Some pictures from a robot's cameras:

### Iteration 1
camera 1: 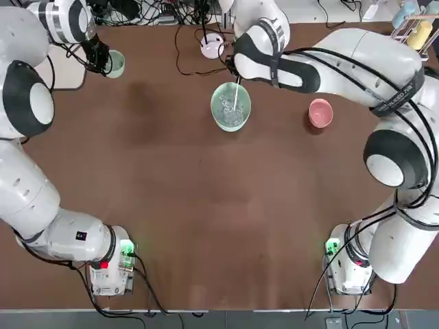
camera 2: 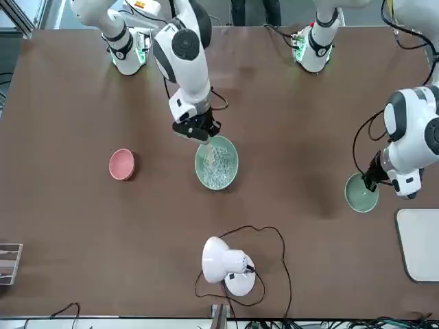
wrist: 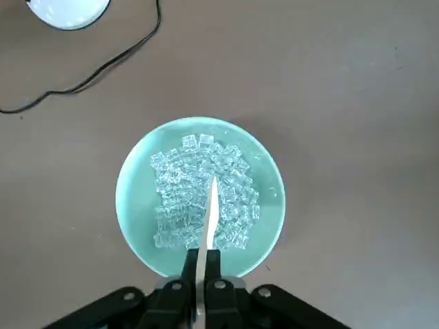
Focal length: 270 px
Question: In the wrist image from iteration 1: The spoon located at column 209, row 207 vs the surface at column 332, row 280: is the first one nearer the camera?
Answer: Yes

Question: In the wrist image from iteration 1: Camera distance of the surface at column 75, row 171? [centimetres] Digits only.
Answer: 42.7


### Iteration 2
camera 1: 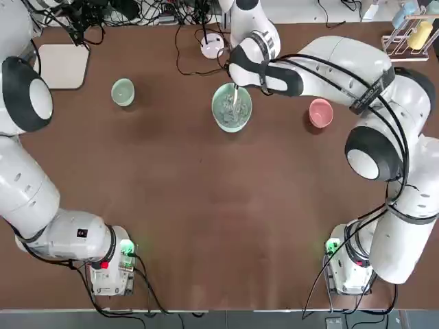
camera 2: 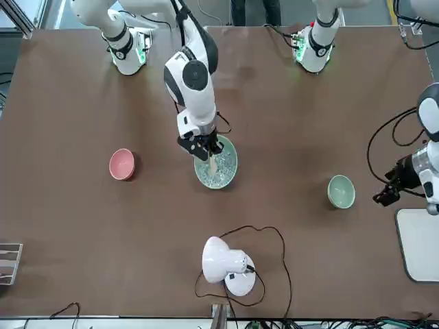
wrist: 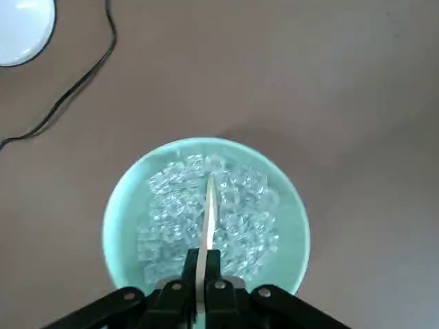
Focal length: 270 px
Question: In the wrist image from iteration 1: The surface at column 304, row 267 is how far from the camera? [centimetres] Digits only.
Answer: 40.5

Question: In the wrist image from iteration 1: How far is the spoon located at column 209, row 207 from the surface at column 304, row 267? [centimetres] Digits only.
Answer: 28.1

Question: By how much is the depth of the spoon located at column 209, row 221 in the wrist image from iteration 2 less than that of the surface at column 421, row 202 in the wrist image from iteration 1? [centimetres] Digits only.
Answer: 20.8

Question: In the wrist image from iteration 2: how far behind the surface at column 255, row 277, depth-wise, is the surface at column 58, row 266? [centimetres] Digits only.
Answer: 7.5

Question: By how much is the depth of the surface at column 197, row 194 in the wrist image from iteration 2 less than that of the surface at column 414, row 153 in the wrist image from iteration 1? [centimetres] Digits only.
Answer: 7.2

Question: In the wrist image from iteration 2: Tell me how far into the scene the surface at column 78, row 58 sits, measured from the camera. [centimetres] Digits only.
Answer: 35.0

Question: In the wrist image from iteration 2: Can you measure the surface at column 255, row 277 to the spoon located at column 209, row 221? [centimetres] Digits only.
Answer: 15.8

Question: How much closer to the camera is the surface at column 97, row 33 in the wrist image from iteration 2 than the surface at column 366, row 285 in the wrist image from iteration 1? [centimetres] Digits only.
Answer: 5.2

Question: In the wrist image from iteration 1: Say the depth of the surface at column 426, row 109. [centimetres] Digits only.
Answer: 37.3

